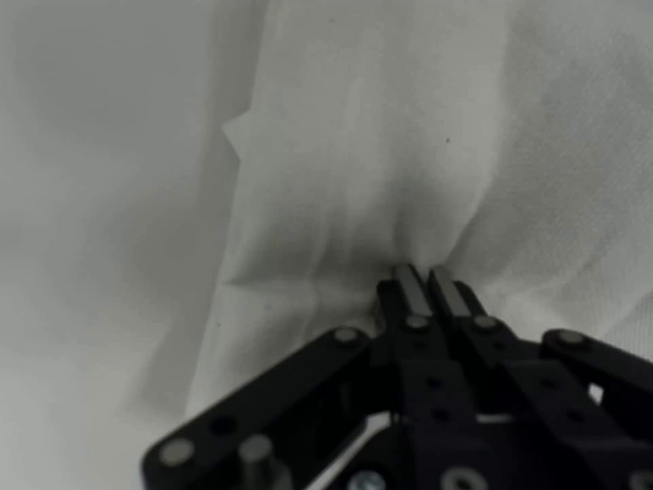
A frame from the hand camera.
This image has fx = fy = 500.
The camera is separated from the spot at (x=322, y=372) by 11 centimeters.
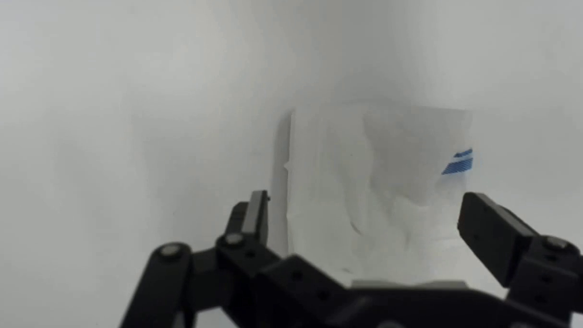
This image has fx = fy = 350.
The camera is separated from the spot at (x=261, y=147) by 34 centimeters.
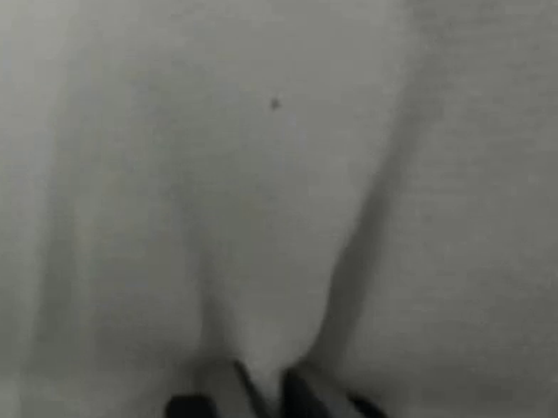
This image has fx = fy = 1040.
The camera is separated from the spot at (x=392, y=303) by 17 centimeters.
